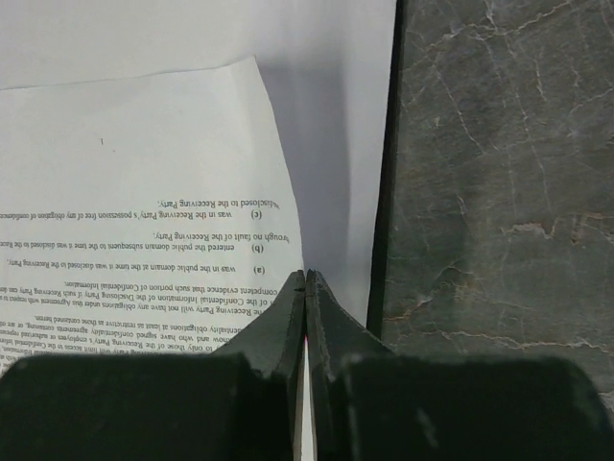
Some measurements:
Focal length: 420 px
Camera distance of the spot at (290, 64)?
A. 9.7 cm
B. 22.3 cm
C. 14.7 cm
C
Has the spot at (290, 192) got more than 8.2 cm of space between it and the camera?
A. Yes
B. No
A
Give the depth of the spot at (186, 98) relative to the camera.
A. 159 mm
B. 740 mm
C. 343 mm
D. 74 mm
A
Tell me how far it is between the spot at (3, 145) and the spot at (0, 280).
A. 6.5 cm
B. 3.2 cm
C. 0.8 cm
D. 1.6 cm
A
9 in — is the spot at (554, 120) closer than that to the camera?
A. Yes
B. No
A
